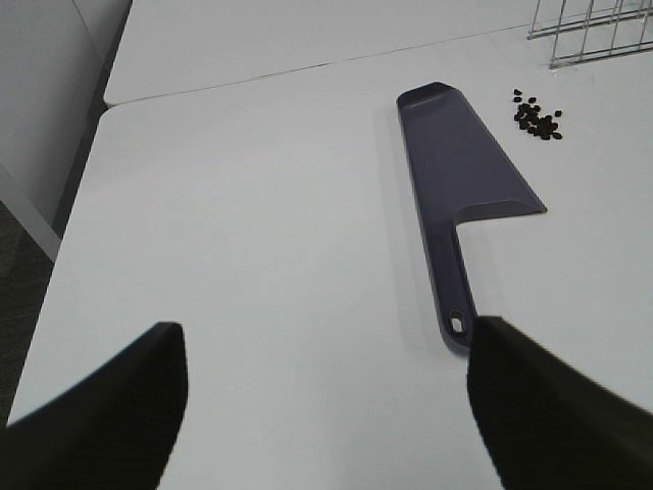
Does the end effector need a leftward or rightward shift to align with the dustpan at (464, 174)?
Right
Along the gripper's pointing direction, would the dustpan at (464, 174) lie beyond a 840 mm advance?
No
